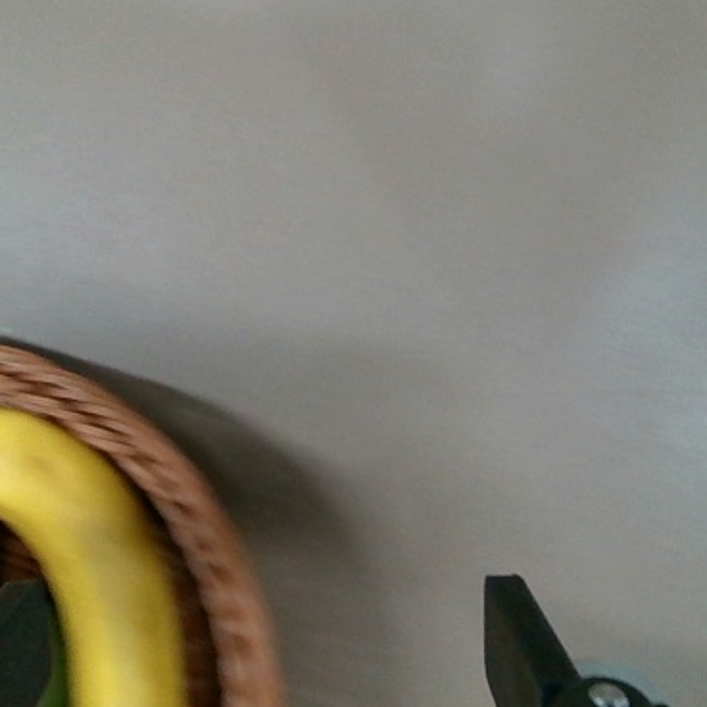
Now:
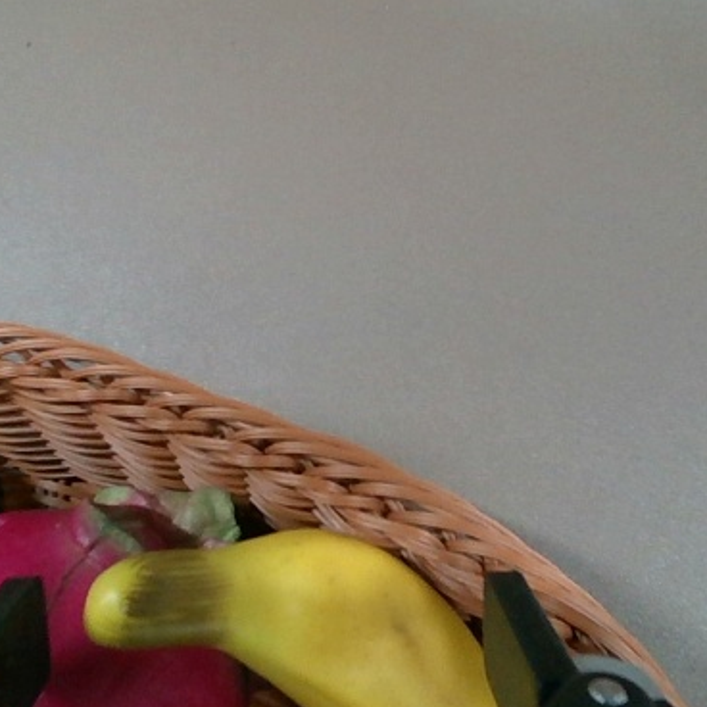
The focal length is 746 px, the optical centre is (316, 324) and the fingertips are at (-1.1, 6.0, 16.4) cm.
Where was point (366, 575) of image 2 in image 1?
[12, 430]
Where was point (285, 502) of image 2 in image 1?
out of view
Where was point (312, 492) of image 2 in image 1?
[0, 383]
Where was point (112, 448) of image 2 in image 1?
out of view
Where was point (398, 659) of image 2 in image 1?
[36, 478]
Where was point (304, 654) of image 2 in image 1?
out of view
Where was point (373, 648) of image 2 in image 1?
[18, 472]
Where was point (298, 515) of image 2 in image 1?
[6, 399]
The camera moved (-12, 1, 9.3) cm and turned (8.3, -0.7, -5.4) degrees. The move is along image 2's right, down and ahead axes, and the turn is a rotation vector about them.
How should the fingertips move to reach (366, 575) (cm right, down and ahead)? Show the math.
Same point in image 1: (12, 430)
Lens distortion: small
Corrected for the turn = (12, 430) rotated by (-8.3, 0.7, 5.4) degrees = (0, 513)
Disparity in x = 0 - 366 = -366 px
Pixels from centre = 0 - 316 = -316 px
Depth = (focal length × move right - pixels from centre × move ahead) / disparity = (746 × (-12) - (-316) × 9.3) / (-366) = (-8952 - (-2938.8)) / (-366) = -6013.2 / (-366) = 16.4 cm
Right of the camera = (x - centre x) × depth / focal length = (366 - 316) × 16.4 / 746 = 1.1 cm
Down from the camera = (y - centre y) × depth / focal length = (575 - 324) × 16.4 / 746 = 5.5 cm
From the fingertips = (right, down, depth) - fingertips = (1.1, 5.5, 16.4) - (-1.1, 6.0, 16.4) = (2.2, -0.5, 0.0) cm
If I closed now, would that point be between the fingertips? maybe
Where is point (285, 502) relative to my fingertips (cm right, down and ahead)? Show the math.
Same point in image 1: out of view, so can't triangulate
Estimated depth ≈ 19.0 cm
Right of the camera = (x - centre x) × depth / focal length = (285 - 316) × 19.0 / 746 = -0.8 cm
Down from the camera = (y - centre y) × depth / focal length = (502 - 324) × 19.0 / 746 = 4.5 cm
From the fingertips = (right, down, depth) - fingertips = (-0.8, 4.5, 19.0) - (-1.1, 6.0, 16.4) = (0.3, -1.5, 2.6) cm
If I closed now, would that point be between the fingertips? no
